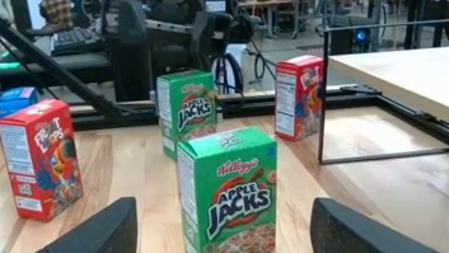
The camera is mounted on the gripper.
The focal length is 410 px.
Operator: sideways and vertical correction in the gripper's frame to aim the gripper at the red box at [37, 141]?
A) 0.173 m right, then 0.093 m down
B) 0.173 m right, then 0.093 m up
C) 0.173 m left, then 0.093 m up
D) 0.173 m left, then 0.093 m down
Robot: D)
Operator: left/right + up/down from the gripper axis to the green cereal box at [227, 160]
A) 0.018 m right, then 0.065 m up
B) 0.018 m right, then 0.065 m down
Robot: B)
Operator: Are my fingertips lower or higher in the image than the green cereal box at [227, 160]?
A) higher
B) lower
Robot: B)
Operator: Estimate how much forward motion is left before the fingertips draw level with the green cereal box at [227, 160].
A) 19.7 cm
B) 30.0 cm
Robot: A)
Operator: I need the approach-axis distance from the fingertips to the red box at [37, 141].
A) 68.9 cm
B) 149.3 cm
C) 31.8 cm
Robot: C)
